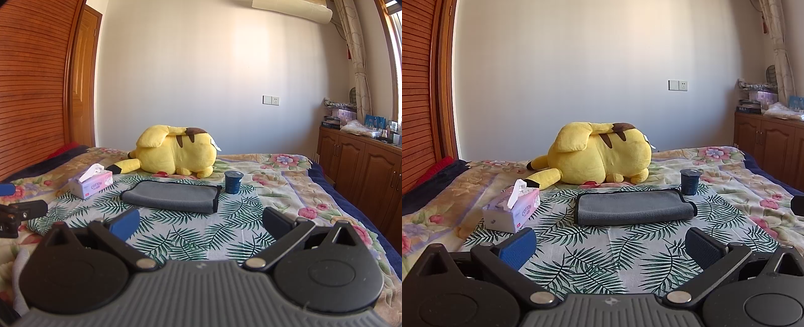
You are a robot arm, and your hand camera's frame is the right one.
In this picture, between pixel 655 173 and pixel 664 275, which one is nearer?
pixel 664 275

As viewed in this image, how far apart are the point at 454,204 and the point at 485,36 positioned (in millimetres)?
1589

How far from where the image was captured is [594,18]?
5.109 feet

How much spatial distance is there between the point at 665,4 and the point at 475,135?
1.92 m

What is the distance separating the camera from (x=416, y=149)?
2.167ft

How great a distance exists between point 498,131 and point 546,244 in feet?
5.17

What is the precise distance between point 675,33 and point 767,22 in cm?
86.2

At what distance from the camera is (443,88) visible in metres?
1.45

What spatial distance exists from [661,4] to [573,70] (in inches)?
36.66

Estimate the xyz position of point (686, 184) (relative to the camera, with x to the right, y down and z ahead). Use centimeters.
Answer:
(24.2, 6.1, 64.3)

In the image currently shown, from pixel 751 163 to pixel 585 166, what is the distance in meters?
0.81

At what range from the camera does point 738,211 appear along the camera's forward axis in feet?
1.71

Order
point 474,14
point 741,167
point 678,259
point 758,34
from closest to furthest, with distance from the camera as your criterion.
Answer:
point 678,259 < point 741,167 < point 474,14 < point 758,34

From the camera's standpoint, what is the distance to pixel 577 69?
5.454 feet

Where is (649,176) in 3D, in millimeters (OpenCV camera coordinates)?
(179, 48, 877)

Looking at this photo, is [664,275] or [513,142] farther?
[513,142]

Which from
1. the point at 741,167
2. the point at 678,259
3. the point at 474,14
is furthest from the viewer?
the point at 474,14

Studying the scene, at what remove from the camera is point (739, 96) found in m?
1.76

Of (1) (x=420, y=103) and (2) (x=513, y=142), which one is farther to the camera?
(2) (x=513, y=142)

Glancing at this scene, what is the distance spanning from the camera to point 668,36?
1.62m

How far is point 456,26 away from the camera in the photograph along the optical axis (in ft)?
4.77

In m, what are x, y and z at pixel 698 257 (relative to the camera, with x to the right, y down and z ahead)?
(0.050, 0.049, 0.108)

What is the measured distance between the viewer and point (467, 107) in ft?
5.45
